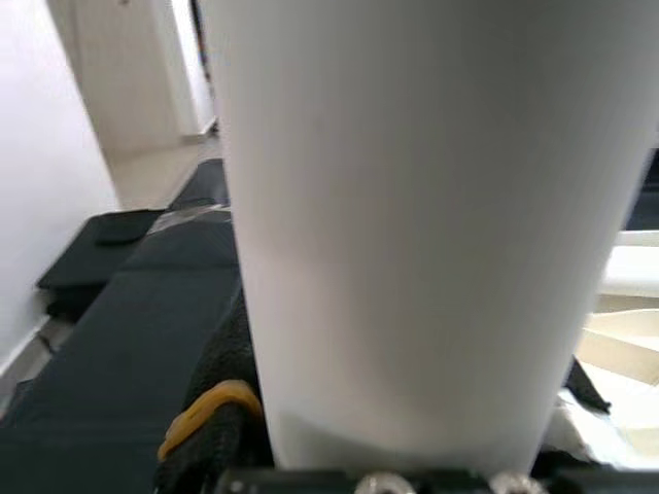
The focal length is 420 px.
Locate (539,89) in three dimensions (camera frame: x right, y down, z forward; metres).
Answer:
(0.020, -0.015, 0.040)

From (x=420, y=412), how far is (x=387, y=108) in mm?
45

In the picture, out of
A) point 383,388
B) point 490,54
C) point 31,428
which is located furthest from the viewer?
point 31,428

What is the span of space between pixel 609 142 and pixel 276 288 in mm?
43

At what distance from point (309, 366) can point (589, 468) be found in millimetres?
51

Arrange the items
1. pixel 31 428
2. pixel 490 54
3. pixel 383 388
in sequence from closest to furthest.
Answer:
pixel 490 54 < pixel 383 388 < pixel 31 428

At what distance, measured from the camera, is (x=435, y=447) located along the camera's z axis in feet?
0.214

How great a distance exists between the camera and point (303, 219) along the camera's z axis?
0.163ft

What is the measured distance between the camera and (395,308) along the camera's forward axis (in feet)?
0.173

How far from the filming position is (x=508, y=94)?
1.58 inches

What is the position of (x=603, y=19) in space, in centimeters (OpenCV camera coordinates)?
(2.5, -2.0, 3.8)

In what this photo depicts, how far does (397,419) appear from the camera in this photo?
6.3 cm

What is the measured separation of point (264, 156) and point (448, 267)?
2.6 cm

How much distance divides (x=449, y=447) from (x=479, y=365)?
0.058 ft

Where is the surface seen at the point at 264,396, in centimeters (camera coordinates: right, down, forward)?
(-1.2, 2.7, 7.1)

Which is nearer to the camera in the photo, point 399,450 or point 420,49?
point 420,49

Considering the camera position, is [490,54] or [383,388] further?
[383,388]

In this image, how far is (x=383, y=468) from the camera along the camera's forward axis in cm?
6.8

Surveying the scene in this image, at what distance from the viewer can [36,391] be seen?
0.353 meters

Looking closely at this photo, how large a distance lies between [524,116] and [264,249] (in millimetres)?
35

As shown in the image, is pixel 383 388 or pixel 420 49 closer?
pixel 420 49

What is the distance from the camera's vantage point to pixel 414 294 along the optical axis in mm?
52

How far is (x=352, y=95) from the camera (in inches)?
1.63
